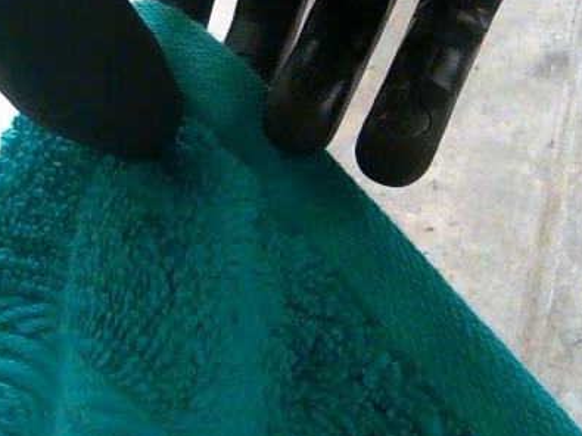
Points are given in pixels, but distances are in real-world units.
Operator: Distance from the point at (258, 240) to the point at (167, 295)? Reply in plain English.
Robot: About 1.9 centimeters apart.
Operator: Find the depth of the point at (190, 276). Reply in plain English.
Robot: Maybe 10.3 centimeters.
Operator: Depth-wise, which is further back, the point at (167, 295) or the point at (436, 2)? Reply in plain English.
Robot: That would be the point at (436, 2).
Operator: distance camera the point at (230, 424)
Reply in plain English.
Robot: About 10.2 centimeters from the camera.
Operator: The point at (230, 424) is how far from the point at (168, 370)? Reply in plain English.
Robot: Best guess: 1.4 centimeters.
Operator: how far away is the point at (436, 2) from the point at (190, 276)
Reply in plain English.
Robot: My estimate is 7.7 centimeters.
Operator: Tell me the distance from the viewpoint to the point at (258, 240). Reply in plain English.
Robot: Depth: 10.6 centimeters.
